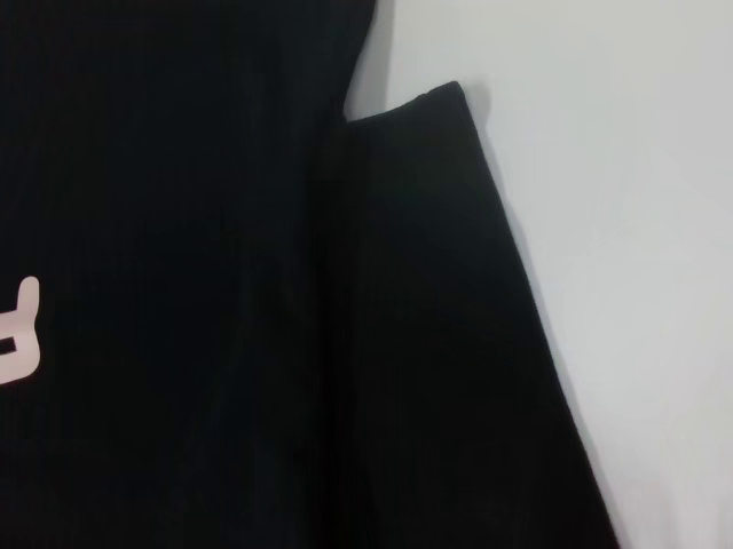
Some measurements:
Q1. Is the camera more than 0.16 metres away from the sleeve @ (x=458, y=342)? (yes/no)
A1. yes

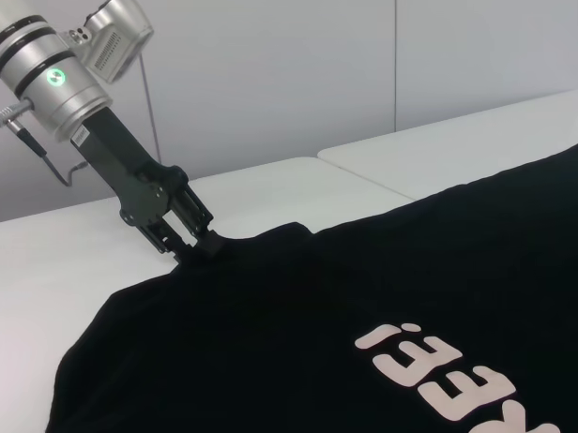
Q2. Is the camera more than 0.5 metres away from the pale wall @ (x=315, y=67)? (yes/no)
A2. yes

